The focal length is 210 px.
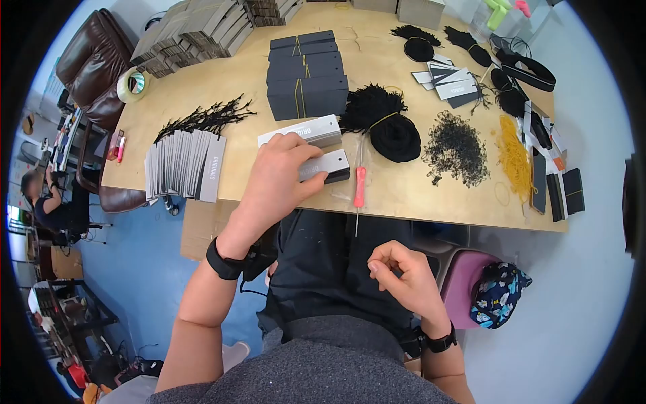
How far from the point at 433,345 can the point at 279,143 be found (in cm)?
39.0

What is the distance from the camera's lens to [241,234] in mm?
221

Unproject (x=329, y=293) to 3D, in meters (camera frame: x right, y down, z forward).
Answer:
(0.010, 0.186, 0.418)

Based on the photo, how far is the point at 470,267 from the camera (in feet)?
1.806

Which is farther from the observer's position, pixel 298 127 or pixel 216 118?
pixel 216 118

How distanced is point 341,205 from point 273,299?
283 millimetres

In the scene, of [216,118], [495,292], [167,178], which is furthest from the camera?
[495,292]

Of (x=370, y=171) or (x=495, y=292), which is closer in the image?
(x=370, y=171)

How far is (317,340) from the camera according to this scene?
0.313m

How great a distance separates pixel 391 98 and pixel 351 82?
0.303 feet

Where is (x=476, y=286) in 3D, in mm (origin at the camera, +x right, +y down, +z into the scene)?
(510, 265, 515)

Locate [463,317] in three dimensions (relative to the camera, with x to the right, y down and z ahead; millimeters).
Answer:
(510, 405, 552)

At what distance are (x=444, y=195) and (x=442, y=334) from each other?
23.0 centimetres

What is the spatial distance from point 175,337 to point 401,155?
17.41 inches

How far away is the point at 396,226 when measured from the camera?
1.373 ft

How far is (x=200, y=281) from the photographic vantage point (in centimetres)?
23.0

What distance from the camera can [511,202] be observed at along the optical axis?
0.304 meters

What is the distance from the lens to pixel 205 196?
1.041 feet

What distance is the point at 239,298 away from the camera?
99.0 centimetres

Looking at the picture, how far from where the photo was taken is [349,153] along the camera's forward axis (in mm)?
331

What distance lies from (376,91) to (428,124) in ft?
0.379

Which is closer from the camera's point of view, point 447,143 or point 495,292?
point 447,143

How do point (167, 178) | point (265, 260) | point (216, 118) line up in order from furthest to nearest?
point (216, 118), point (167, 178), point (265, 260)
